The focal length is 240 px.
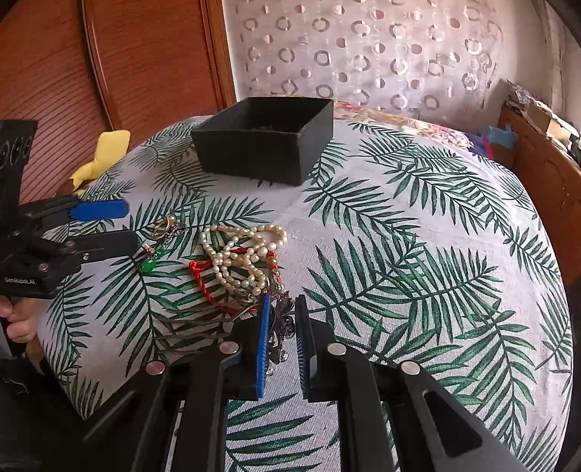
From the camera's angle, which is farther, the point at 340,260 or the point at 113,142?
the point at 113,142

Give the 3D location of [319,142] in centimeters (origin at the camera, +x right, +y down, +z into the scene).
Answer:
(3.3, -10.5, 25.0)

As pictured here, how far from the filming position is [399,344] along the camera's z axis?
12.1 cm

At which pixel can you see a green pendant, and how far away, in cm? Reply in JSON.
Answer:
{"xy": [150, 265], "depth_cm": 16.8}

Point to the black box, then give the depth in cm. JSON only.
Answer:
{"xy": [264, 141], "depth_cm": 20.5}

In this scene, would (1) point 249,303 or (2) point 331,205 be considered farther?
(2) point 331,205

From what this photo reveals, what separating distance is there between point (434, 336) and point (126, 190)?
37.3cm

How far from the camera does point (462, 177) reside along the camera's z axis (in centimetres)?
23.4

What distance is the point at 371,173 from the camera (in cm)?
24.1

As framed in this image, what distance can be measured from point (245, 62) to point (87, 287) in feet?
7.822

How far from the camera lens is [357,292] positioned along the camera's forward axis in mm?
148

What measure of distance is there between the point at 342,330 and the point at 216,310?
8.1 cm

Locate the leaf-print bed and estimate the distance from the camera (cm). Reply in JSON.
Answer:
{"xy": [419, 214], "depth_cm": 19.3}

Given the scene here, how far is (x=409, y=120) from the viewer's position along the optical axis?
1.133 m

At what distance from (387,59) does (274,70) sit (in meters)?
1.007

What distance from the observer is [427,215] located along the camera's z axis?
192mm

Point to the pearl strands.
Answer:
(241, 253)

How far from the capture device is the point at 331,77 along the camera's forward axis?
1704mm

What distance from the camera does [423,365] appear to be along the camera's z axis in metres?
0.109

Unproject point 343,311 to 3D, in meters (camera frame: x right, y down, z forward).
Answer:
(0.033, 0.046, 0.140)

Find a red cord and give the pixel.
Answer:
(200, 281)

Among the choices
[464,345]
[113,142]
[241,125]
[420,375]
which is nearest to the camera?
[420,375]
